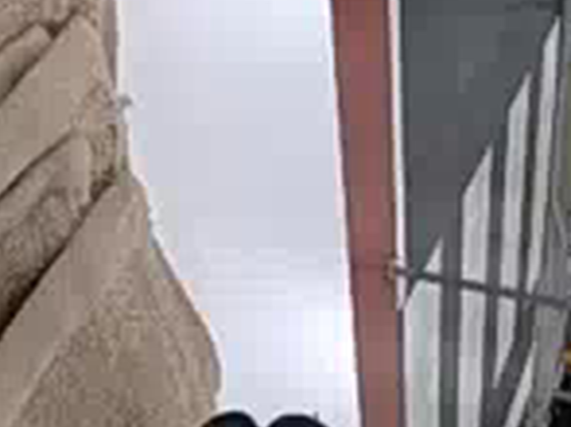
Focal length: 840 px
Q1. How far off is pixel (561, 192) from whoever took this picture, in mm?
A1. About 6843 millimetres.

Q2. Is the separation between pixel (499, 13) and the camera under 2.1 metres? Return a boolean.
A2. False

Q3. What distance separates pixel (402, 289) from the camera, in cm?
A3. 353.7 centimetres.

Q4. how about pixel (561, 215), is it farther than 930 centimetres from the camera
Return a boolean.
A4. False

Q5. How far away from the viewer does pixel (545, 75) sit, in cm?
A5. Depth: 549.5 centimetres.

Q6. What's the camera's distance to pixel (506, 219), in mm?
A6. Estimated at 5190 millimetres.

